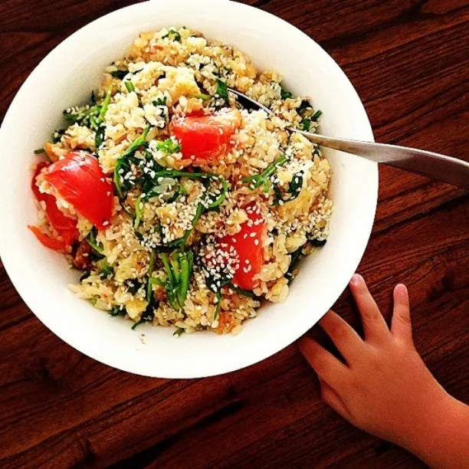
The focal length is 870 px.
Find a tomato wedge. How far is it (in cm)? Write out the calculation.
Location: (247, 248)
Opposite edges: (244, 289), (251, 204)
Size in pixels = √((251 - 244)² + (289 - 204)²) = 85 px
Actual size ≈ 4.5 cm
Distance = focal length × actual size / size in pixels = 870 × 4.5 / 85 = 46.1 cm
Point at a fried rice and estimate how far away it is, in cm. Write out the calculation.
Location: (191, 191)
Opposite edges: (191, 30), (191, 331)
Size in pixels = 331 - 30 = 301 px
Actual size ≈ 16.0 cm
Distance = focal length × actual size / size in pixels = 870 × 16.0 / 301 = 46.2 cm
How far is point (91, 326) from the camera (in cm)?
47.2
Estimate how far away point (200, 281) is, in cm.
46.8
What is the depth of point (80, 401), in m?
0.541
